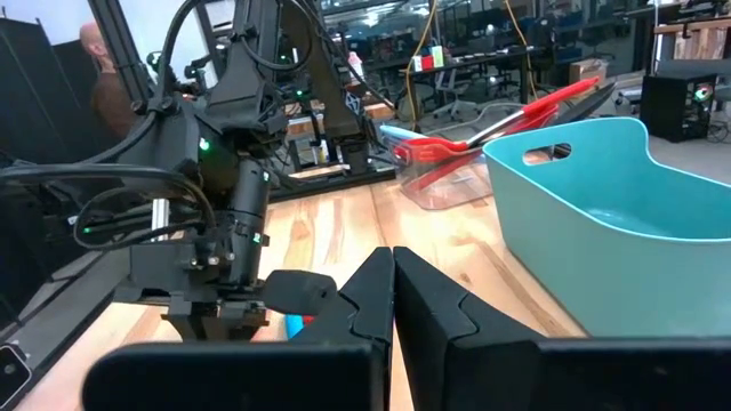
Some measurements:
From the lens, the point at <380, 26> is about 3.6 m away.
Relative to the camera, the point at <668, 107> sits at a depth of 3.0 m.
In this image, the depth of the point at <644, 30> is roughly 3.8 m.
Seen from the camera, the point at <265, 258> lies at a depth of 0.5 m.
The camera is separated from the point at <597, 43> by 3.9 m.
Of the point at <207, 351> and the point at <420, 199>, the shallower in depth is the point at <207, 351>.
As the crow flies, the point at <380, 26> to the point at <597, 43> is 2.3 m.
